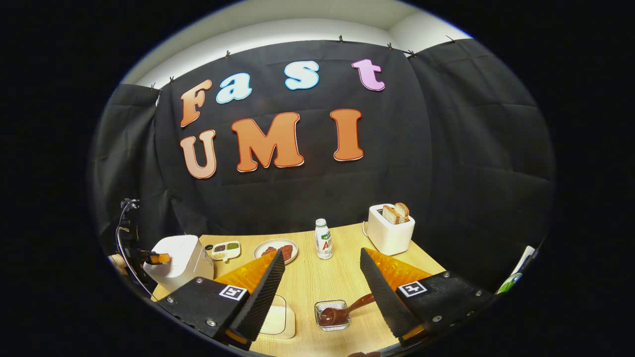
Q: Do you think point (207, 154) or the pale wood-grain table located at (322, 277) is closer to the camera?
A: pale wood-grain table located at (322, 277)
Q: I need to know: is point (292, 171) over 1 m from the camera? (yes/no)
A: No
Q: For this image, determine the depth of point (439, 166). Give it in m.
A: 0.751
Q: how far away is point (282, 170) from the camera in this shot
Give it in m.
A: 0.796
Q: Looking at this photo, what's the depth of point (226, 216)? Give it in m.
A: 0.849
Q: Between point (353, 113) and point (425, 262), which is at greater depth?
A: point (353, 113)
